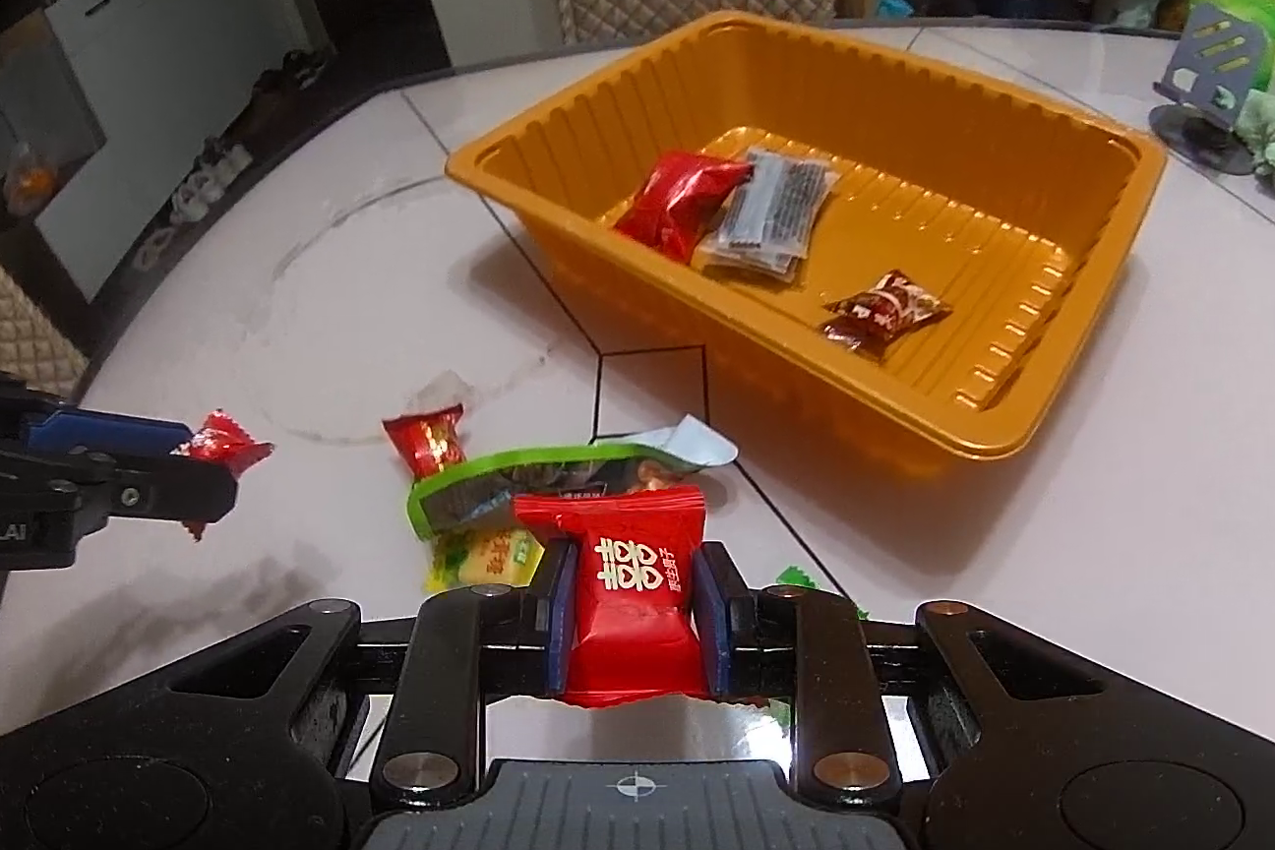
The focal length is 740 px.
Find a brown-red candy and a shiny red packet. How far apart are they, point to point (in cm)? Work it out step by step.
Brown-red candy: pixel (886, 308), depth ≈ 28.8 cm
Shiny red packet: pixel (682, 199), depth ≈ 33.8 cm
Difference across the image ≈ 9.8 cm
Depth difference = 33.8 − 28.8 = 5.0 cm
Total distance = √(difference across the image² + depth difference²) = √(9.8² + 5.0²) = 11.0 cm
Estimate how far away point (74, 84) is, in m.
1.55
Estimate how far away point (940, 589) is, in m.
0.23
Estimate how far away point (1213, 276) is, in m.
0.29
